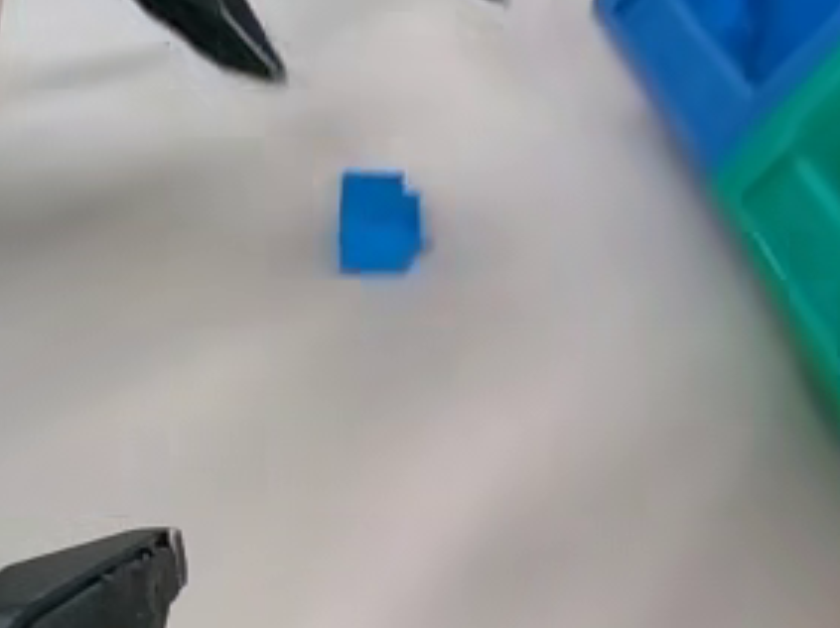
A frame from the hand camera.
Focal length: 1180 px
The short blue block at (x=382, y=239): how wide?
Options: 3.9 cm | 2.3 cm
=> 2.3 cm
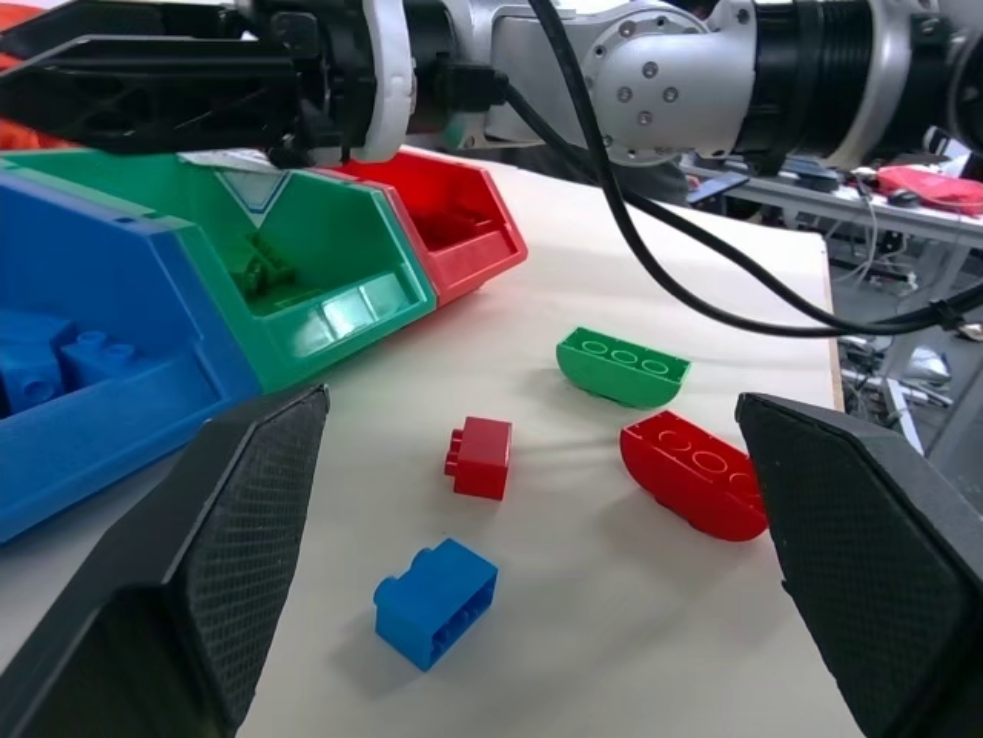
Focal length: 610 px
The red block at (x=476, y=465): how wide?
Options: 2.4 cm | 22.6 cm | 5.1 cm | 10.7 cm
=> 2.4 cm
